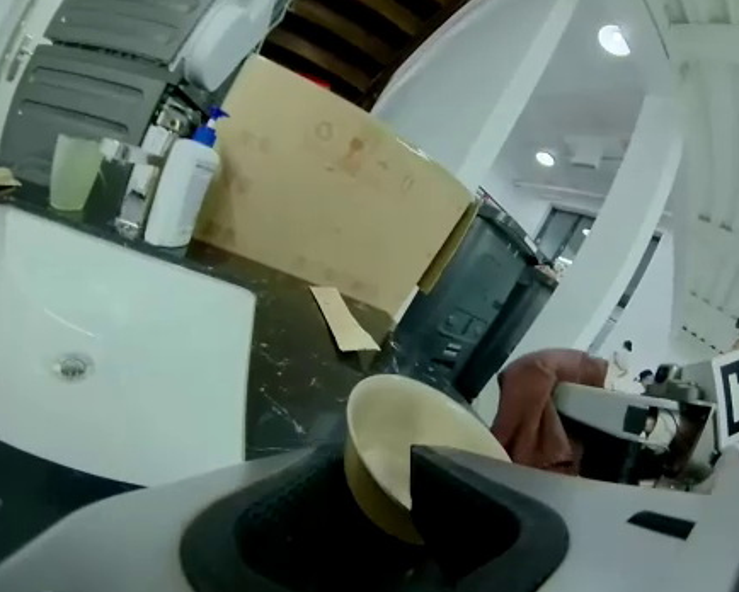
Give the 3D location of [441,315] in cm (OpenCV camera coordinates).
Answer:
(30.8, 8.0, 106.7)

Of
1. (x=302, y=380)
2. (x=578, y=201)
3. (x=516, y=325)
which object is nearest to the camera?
(x=302, y=380)

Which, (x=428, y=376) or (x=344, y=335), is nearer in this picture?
(x=344, y=335)

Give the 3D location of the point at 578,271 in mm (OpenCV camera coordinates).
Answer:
(1032, -147, 1079)

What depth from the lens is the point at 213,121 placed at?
11.56 inches

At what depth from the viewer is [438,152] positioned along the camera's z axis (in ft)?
2.854

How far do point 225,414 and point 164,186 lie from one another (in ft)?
1.013

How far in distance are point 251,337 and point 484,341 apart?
156.1 cm

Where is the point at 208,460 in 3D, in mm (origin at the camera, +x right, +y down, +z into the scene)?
(-84, 82, 103)

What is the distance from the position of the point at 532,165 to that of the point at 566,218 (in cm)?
175.0

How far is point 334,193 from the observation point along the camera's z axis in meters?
0.462

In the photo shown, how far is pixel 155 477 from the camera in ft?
0.262

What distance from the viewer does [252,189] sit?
415mm

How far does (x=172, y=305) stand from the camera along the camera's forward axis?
22.0 centimetres

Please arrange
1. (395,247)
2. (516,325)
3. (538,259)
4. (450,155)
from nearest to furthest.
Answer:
(395,247) → (450,155) → (538,259) → (516,325)

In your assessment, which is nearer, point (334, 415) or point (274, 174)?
point (334, 415)

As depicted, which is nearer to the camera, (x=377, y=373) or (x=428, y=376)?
(x=377, y=373)

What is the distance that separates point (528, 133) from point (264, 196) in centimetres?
605.7

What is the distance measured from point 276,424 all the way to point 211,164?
352mm

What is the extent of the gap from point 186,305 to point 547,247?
7.656 metres

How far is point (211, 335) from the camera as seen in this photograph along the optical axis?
0.206 m

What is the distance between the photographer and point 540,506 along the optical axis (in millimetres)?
44

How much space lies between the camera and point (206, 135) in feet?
0.958
